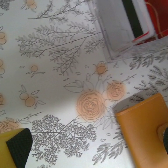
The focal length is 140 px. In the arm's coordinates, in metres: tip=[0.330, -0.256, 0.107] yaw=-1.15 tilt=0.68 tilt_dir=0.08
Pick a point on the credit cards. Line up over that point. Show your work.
Credit cards: pixel (163, 14)
Spot straight below the gripper: (79, 122)
Error right in the picture ~ 0.092 m
Error up in the picture ~ 0.127 m
Picture right, in the arm's axes = (cos(yaw), sin(yaw)) = (cos(-1.15), sin(-1.15)) = (0.408, -0.913)
Picture up, in the arm's axes = (-sin(yaw), cos(yaw)) = (0.913, 0.408)
Move = error right * picture right + error up * picture up = 0.092 * (0.408, -0.913) + 0.127 * (0.913, 0.408) = (0.153, -0.032) m
New position = tip + move = (0.330, -0.256) + (0.153, -0.032) = (0.483, -0.288) m
Length of the move = sqrt(0.153**2 + (-0.032)**2) = 0.156 m
Lined up to begin with (within 0.02 m)? 0.156 >= 0.02, so no
